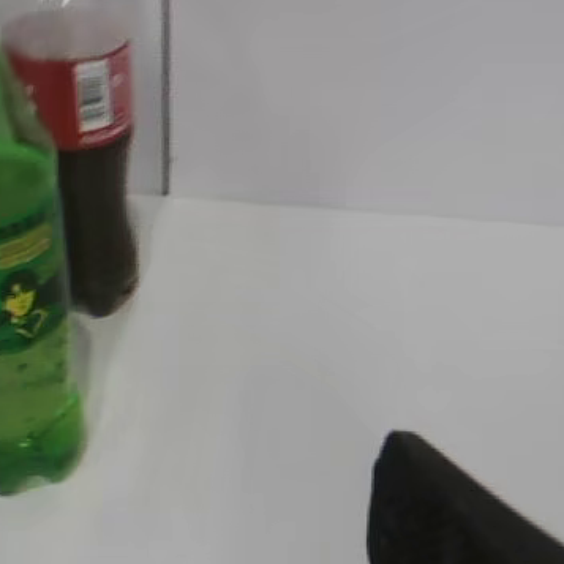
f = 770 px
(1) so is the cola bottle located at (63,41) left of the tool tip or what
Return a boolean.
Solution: true
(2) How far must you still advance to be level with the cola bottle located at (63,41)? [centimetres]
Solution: 27.6
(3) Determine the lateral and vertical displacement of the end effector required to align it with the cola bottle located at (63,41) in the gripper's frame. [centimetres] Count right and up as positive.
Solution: [-4.4, 4.9]
